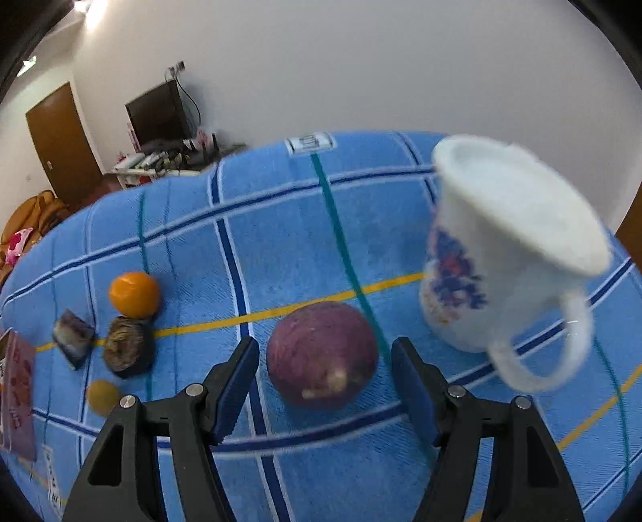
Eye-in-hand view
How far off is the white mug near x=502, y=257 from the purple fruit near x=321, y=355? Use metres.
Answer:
Around 0.075 metres.
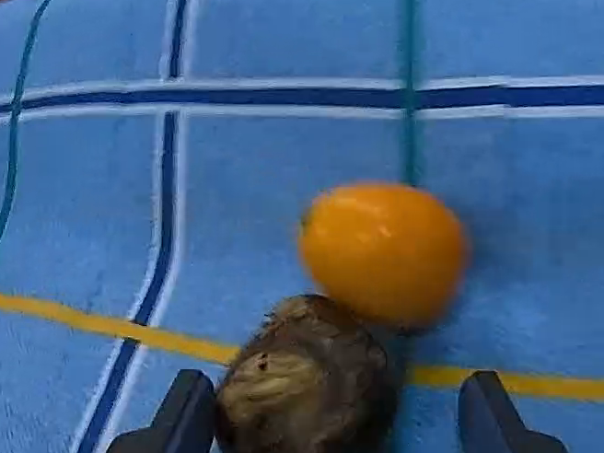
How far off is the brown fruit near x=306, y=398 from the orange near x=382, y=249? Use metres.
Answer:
Around 0.038 metres.
